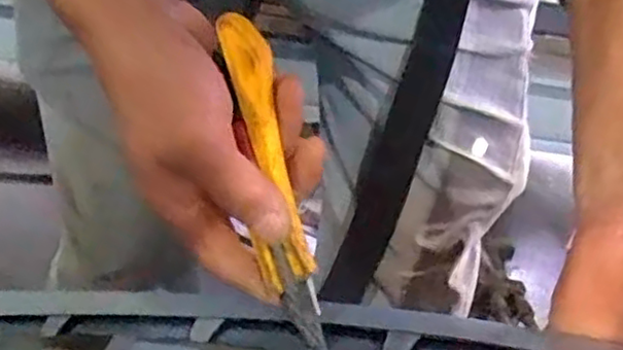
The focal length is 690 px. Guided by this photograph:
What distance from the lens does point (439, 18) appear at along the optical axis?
0.467 meters

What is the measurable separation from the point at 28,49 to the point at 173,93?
21.9 centimetres

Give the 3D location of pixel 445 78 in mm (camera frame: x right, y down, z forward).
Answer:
(89, -63, 472)

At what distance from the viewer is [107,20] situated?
0.301 m

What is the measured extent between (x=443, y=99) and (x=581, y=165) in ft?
0.516

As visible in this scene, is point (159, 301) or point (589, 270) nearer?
point (589, 270)

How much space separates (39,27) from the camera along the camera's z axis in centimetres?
46.3

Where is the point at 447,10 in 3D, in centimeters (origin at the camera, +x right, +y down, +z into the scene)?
(8.9, -10.7, 46.7)

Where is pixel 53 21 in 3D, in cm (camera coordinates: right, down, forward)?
(-17.0, -10.0, 45.8)

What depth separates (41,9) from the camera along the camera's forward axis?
1.503ft

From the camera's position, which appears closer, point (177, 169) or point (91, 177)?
point (177, 169)

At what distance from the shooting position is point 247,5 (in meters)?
0.468

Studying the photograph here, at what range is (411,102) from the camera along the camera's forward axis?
472 millimetres

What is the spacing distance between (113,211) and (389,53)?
0.220 metres

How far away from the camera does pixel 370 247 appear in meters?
0.493

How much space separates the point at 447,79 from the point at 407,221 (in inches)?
4.00

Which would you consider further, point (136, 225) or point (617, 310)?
point (136, 225)

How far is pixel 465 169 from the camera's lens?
0.496 meters

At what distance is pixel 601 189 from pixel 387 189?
187 millimetres

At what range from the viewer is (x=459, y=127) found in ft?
1.603
